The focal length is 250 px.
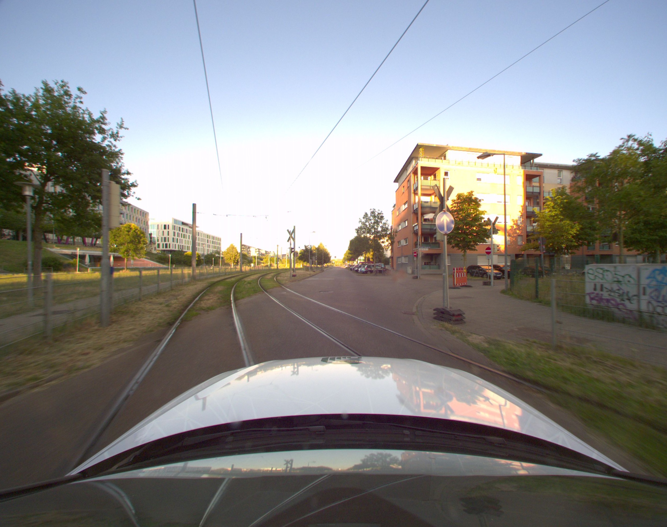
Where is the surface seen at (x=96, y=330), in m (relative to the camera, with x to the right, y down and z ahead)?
(-5.37, 1.50, 5.55)

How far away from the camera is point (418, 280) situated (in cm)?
2377

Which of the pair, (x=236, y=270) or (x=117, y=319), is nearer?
(x=117, y=319)

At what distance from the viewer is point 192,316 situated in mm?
7096

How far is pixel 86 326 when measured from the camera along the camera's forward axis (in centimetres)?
564

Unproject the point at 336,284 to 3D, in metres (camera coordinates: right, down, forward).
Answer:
(-0.10, 1.57, 17.78)

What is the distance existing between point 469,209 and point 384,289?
1872 cm

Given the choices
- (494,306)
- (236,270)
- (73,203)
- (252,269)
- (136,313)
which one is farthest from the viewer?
(252,269)

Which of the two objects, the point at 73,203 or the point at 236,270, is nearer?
the point at 73,203

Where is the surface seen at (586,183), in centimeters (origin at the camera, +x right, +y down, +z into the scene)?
(946, -293, 950)

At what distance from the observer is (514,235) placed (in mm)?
34816

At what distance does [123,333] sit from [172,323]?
111 cm

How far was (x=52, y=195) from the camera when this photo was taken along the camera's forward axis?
476 inches

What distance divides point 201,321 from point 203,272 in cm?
1830

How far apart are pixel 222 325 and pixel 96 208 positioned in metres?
16.7

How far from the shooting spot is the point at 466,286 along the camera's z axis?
17.7 meters

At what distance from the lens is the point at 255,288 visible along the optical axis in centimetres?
1356

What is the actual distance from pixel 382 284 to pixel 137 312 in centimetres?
1421

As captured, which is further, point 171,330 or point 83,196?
point 83,196

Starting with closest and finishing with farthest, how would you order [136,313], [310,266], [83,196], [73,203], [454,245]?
[136,313] → [83,196] → [73,203] → [454,245] → [310,266]

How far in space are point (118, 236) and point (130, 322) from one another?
172 feet

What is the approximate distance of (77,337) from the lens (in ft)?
16.2

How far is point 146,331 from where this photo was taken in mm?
5550
